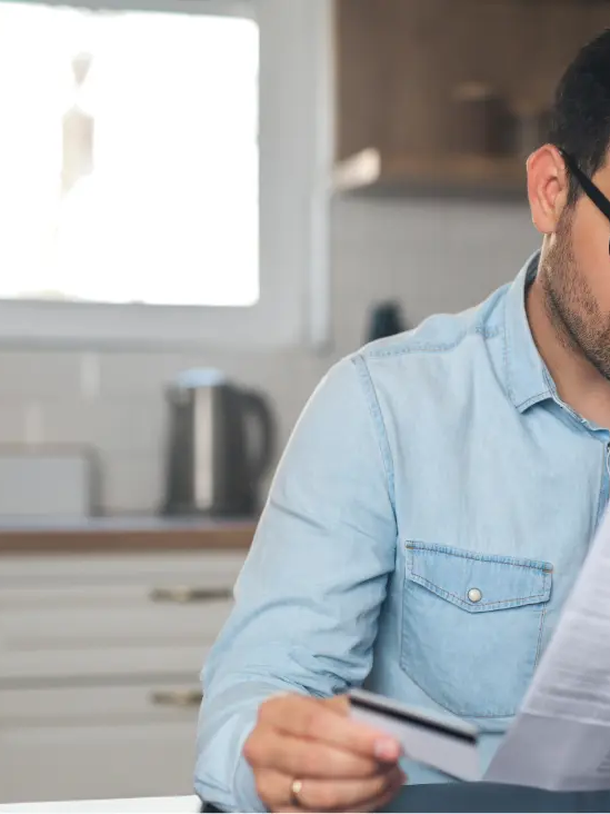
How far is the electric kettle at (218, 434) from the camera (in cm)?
325.2
